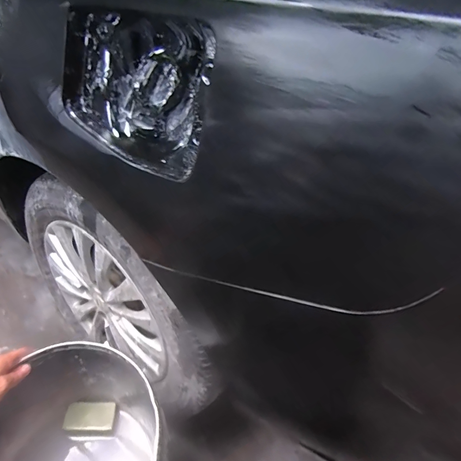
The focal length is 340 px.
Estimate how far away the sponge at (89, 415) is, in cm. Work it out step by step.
Edges: (64, 417), (116, 417)
Real size ≈ 10.1 cm
Size in the image = 116 − 64 = 52 px
Depth = focal length × real size ÷ size in the image = 340 × 10.1 ÷ 52 = 66.0 cm
